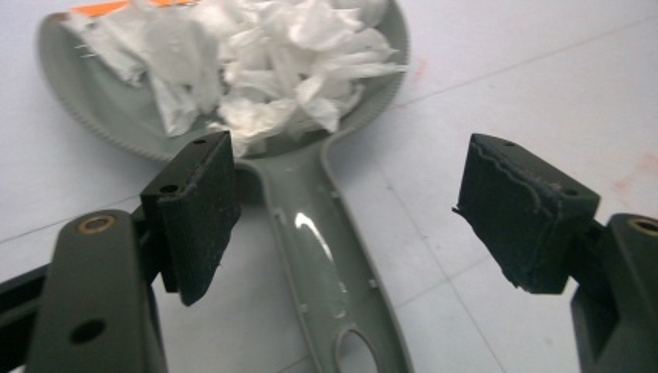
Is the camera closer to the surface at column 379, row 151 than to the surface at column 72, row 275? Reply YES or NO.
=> NO
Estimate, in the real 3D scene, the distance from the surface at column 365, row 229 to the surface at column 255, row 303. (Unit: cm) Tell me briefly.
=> Best guess: 5.7cm.
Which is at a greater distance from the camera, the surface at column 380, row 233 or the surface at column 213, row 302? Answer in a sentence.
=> The farther one is the surface at column 380, row 233.
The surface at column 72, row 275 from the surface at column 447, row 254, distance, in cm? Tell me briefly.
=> Straight line: 13.8cm.
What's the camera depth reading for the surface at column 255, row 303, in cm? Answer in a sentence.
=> It's 13.5cm away.
